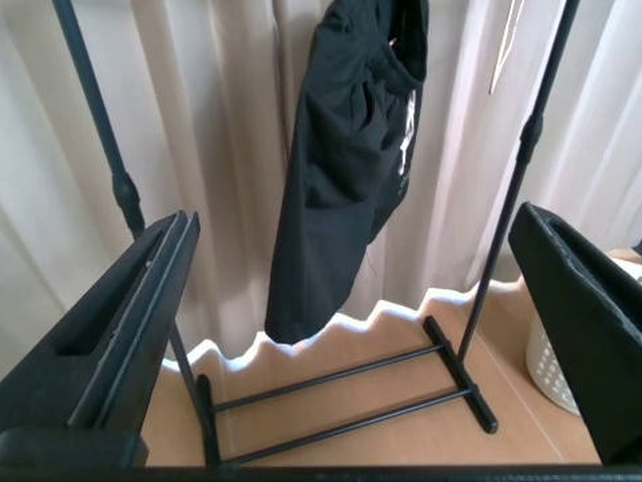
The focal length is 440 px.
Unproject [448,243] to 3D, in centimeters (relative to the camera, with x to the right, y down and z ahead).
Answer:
(40.4, 0.6, 136.8)

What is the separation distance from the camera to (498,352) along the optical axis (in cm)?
143.4

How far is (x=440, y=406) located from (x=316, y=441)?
0.38m

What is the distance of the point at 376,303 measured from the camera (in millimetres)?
1471

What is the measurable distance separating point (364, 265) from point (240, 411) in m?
0.57

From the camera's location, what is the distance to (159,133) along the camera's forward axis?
2.925 feet

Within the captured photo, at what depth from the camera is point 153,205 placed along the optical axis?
98.4 centimetres

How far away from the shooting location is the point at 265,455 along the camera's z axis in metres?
1.18

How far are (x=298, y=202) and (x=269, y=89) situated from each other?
42.8 cm

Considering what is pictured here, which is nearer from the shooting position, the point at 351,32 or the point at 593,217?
the point at 351,32

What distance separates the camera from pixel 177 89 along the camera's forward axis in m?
0.83

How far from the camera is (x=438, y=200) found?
1200 millimetres

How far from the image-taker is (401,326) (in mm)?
1519

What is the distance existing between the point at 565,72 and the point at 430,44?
0.40 m

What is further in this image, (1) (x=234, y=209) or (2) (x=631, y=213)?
(2) (x=631, y=213)

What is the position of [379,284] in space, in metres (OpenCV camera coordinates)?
(0.191, 0.141, 1.416)

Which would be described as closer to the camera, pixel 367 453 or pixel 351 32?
pixel 351 32

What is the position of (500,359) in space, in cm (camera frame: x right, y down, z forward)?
(58.9, 38.6, 140.9)

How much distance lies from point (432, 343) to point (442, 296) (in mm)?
187

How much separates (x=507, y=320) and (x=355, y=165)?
1.18 meters

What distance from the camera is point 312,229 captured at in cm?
63.1

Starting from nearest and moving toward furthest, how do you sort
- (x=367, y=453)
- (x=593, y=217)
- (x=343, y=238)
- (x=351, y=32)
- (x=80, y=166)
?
1. (x=351, y=32)
2. (x=343, y=238)
3. (x=80, y=166)
4. (x=367, y=453)
5. (x=593, y=217)

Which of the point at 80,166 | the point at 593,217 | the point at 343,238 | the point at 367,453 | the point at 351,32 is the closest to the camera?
the point at 351,32
